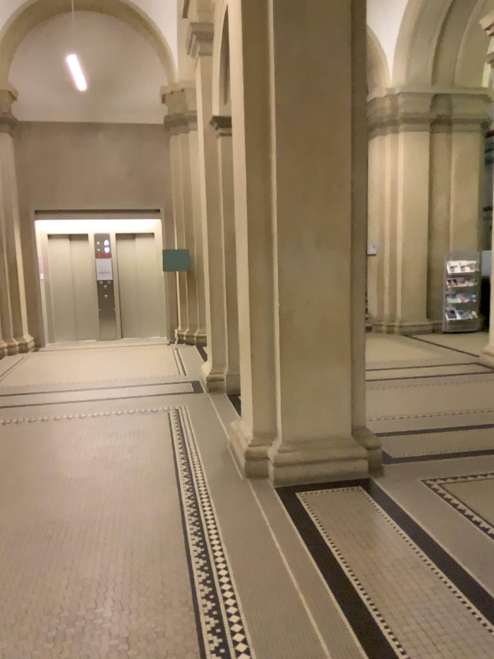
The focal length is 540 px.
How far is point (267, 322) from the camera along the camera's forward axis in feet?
12.9

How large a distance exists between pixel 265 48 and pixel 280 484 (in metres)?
3.03

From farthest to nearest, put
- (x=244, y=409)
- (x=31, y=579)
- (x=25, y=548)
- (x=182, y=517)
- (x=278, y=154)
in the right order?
1. (x=244, y=409)
2. (x=278, y=154)
3. (x=182, y=517)
4. (x=25, y=548)
5. (x=31, y=579)

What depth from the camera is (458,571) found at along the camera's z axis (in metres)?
2.74

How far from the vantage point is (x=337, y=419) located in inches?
158

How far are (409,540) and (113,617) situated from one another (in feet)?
5.38

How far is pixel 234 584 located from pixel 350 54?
338cm

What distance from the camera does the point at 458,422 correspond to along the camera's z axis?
4.83m

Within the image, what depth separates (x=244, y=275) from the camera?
13.2 ft

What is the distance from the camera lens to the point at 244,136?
391 centimetres

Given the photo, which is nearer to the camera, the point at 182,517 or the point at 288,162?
the point at 182,517

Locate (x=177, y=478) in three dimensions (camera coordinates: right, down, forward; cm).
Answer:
(-50, 115, 399)

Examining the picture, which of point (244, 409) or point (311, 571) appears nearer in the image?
point (311, 571)

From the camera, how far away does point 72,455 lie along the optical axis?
449 centimetres

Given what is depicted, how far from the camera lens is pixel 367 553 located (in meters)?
2.94

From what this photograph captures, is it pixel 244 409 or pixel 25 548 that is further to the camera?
pixel 244 409

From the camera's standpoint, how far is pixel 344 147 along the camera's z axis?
148 inches

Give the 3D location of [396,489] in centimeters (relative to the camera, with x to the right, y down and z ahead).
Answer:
(104, 115, 373)

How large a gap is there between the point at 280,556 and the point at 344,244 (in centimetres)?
210

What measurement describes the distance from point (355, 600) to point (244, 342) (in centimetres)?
201

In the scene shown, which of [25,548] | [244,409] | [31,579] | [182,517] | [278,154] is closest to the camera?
[31,579]

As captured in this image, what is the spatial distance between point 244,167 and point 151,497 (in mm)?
2416

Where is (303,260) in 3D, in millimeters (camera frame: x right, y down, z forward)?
(406, -438, 3811)
